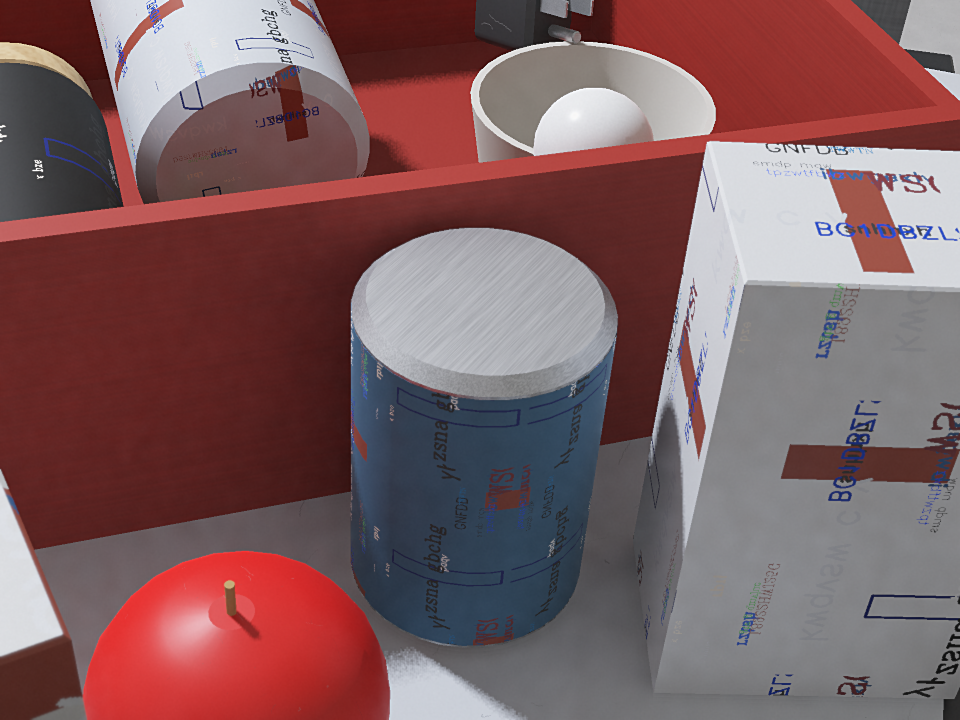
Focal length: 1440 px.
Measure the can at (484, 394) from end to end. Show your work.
Actual size ~ 12.6 cm
Endpoints: (484, 228), (484, 646)
Apparent size = 646 - 228 = 418 px
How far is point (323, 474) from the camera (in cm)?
48.1
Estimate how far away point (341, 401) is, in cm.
46.2
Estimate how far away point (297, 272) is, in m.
0.424
